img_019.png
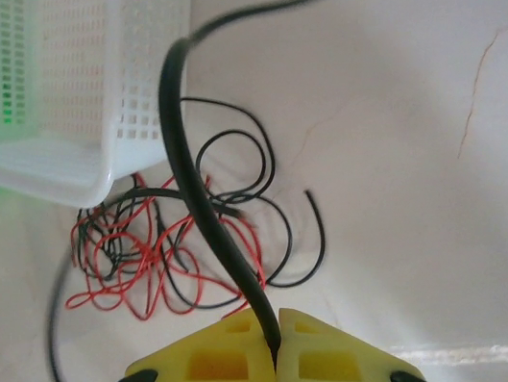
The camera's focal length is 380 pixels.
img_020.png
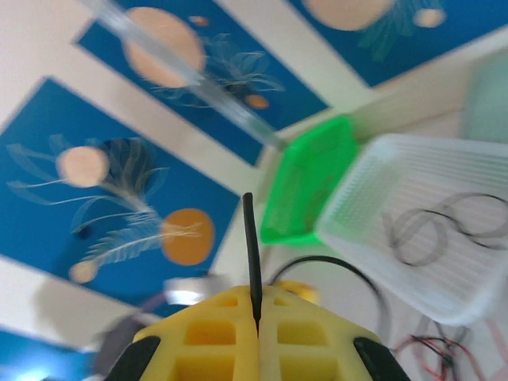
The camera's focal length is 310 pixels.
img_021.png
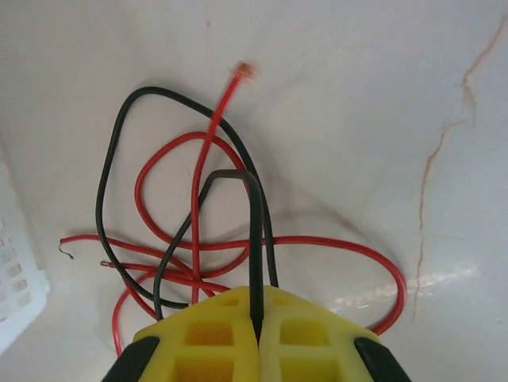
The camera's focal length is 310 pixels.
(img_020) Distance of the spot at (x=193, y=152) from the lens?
92.7 cm
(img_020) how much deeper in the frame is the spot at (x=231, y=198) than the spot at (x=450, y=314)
59.1 cm
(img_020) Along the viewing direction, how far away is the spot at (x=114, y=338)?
30.4 cm
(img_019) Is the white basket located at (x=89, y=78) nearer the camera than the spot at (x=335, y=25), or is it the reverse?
the spot at (x=335, y=25)
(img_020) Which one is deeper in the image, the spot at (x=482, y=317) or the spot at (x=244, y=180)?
the spot at (x=244, y=180)
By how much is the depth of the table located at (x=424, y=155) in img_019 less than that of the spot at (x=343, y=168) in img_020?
52.3 cm
